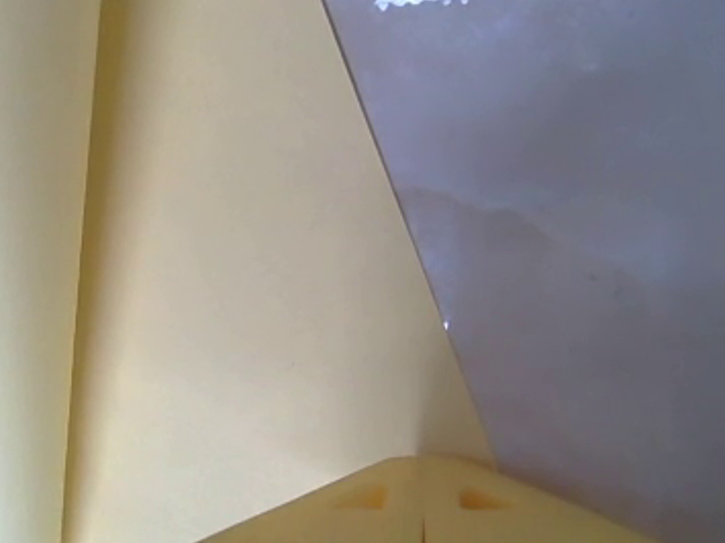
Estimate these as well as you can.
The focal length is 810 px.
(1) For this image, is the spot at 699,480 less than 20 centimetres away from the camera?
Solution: yes
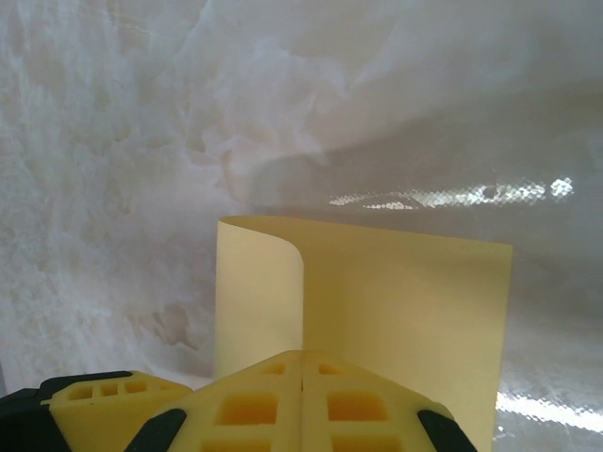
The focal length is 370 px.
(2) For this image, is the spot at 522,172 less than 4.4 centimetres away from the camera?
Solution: no
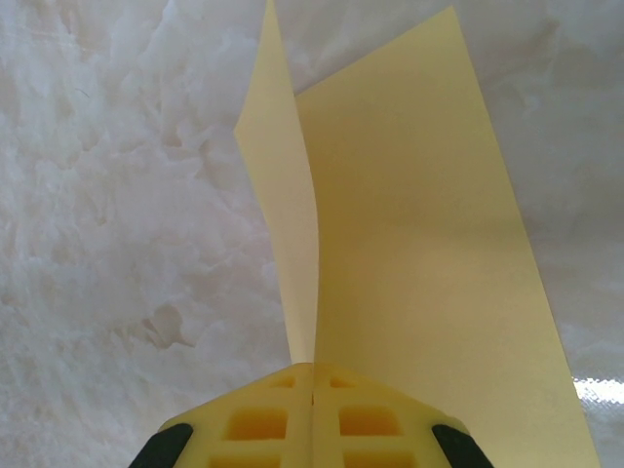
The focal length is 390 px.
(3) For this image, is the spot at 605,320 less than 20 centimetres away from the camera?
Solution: yes
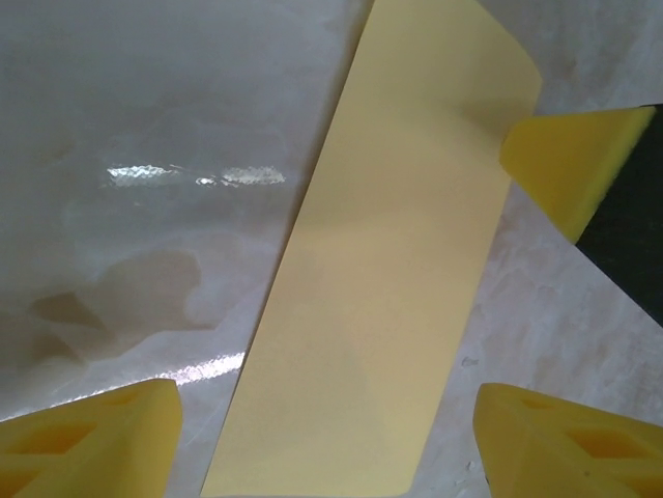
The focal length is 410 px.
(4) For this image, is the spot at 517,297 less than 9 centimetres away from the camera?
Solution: no
